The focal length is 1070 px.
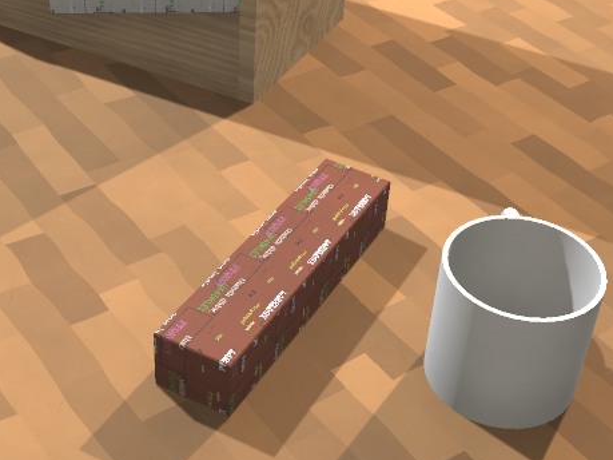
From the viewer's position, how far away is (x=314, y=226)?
661mm

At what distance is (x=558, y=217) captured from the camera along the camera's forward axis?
74.9 centimetres

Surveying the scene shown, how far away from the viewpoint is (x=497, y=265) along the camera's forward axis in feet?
2.07

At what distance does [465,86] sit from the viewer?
88.7cm

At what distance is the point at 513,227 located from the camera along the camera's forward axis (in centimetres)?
61.4

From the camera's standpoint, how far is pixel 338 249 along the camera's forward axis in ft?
2.15

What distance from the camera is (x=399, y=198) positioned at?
0.76 m
